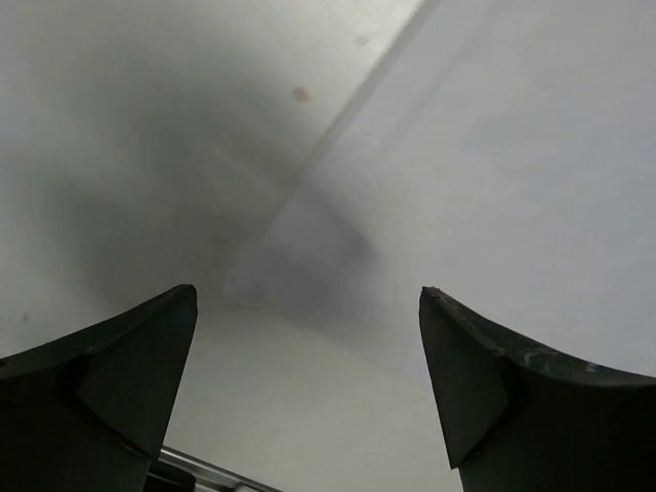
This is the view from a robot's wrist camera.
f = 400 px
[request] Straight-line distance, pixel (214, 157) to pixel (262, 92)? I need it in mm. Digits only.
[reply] 33
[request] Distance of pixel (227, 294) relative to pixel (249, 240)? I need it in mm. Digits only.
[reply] 32
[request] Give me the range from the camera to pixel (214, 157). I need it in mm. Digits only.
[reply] 165
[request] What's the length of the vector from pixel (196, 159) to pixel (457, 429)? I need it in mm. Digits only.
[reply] 135
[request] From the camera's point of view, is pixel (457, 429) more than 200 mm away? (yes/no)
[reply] No.
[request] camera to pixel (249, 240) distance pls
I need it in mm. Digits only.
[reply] 184
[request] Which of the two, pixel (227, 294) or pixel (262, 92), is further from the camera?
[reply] pixel (227, 294)
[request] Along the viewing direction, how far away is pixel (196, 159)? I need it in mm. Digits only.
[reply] 164
